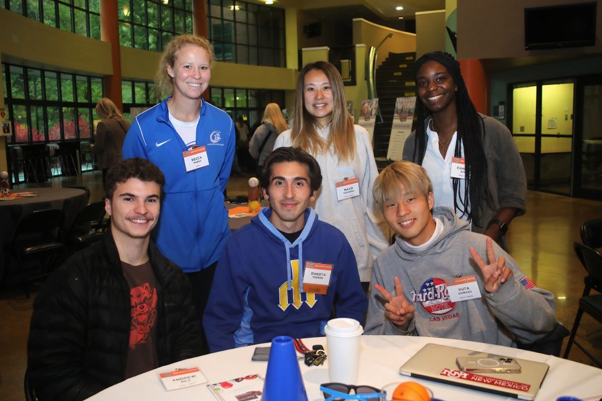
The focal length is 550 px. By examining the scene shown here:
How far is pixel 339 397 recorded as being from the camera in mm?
1244

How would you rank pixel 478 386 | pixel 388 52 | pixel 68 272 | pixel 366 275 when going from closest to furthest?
pixel 478 386 → pixel 68 272 → pixel 366 275 → pixel 388 52

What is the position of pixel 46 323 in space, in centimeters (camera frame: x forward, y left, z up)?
(169, 79, -38)

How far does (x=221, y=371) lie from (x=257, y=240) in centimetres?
74

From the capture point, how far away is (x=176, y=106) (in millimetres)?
2445

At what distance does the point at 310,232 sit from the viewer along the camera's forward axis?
2190 millimetres

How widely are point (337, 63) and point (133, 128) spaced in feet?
51.1

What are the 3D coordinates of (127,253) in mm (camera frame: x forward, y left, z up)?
(1943, 620, -190)

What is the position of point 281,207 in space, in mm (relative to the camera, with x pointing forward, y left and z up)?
(2177, 77, -28)

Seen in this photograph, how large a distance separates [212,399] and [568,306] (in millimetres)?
3873

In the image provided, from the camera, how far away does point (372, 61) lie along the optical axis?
16.3m

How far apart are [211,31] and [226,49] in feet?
2.95

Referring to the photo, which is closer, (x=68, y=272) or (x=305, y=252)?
(x=68, y=272)

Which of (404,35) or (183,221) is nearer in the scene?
(183,221)

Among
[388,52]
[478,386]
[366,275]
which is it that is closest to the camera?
[478,386]

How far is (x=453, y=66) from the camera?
2.51 meters

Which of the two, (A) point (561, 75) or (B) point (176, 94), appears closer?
(B) point (176, 94)

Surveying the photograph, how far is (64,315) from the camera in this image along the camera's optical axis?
1.72 m

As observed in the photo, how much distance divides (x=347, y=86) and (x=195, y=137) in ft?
49.0

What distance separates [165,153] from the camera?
7.79ft

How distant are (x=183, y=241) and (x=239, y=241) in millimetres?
385

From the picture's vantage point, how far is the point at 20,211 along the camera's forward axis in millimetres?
5054

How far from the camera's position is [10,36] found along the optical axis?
1056cm
